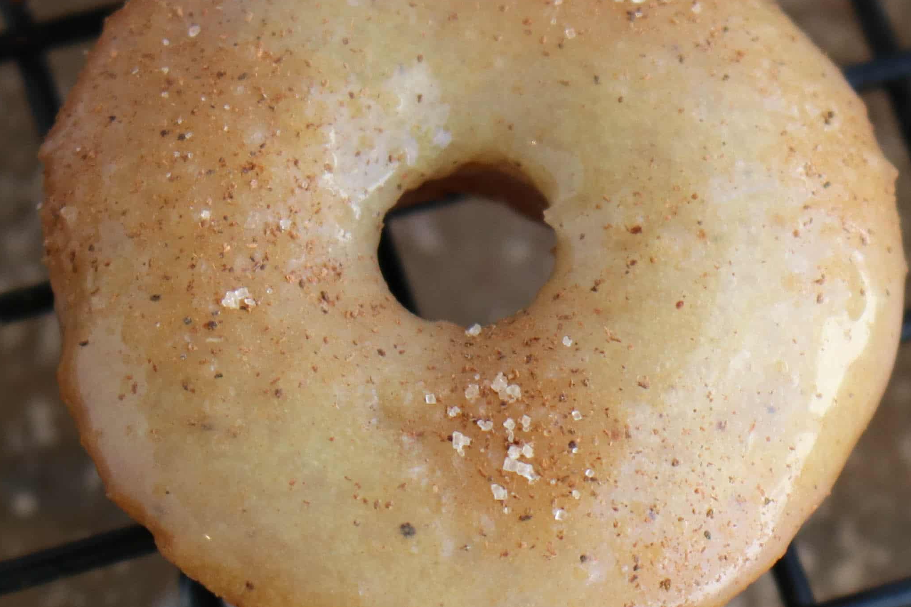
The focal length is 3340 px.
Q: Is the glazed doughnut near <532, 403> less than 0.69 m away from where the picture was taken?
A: Yes
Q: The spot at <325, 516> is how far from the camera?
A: 0.28 m
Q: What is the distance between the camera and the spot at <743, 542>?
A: 0.29 m
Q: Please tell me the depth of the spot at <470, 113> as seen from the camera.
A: 0.29 m
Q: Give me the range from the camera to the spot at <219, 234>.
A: 0.29 m
